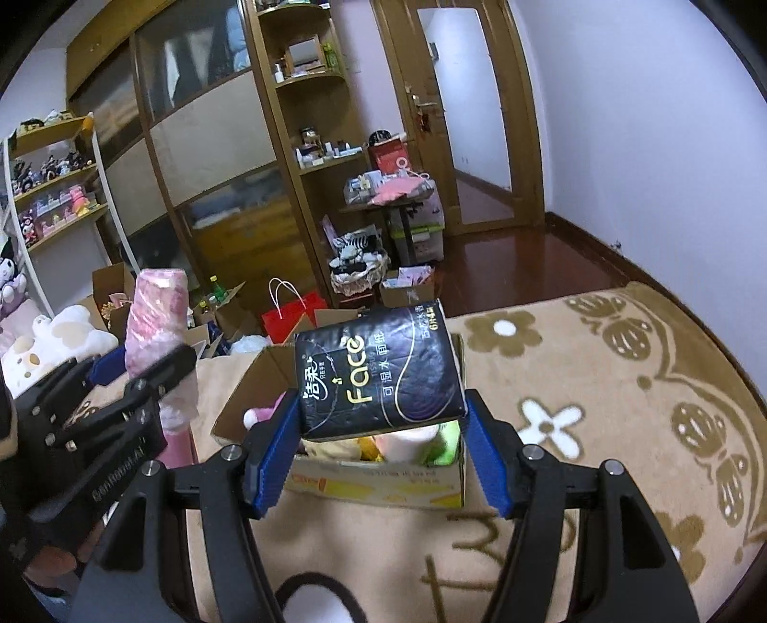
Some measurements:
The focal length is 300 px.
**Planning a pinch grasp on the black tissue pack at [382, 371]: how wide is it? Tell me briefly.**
About 6.0 cm, judging by the image.

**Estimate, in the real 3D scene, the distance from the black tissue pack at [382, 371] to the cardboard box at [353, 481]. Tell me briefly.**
Just about 16.9 cm.

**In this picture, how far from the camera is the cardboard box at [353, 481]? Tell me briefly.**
Estimated at 22.3 cm.

